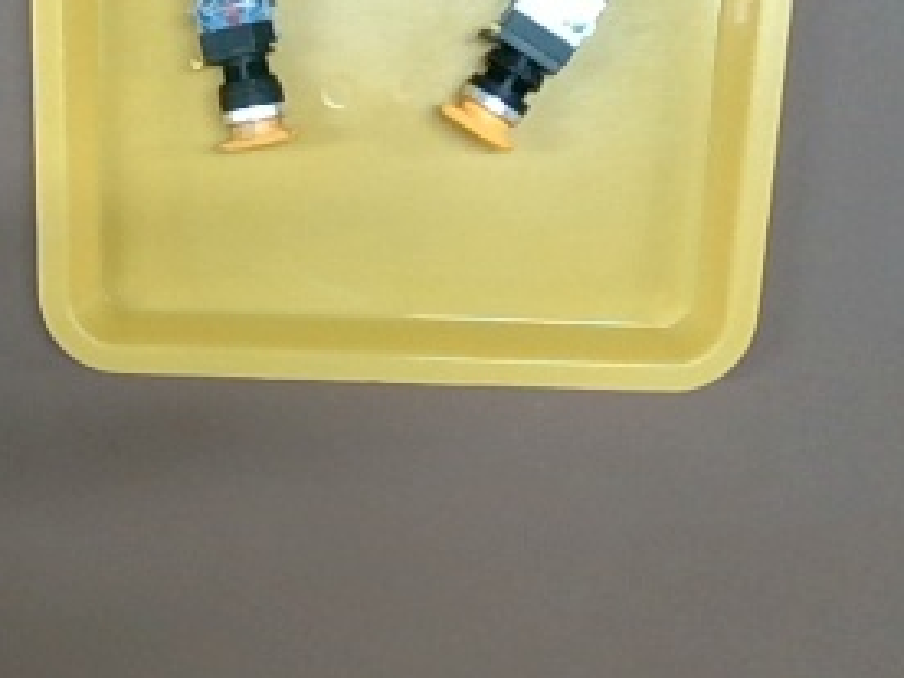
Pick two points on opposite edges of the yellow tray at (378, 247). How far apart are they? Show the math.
True size ~ 33.1 cm
Opposite edges: (38, 73), (778, 93)
Apparent size = sqrt((778 - 38)**2 + (93 - 73)**2) = 740 px
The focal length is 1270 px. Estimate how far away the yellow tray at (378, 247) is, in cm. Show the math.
Distance from the camera = focal length * true size / apparent size = 1270 * 33.1 / 740 = 56.8 cm
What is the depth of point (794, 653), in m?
0.649
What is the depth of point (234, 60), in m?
0.567
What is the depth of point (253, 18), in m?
0.557
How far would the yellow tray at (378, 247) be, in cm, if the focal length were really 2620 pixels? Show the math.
Distance from the camera = focal length * true size / apparent size = 2620 * 33.1 / 740 = 117.2 cm
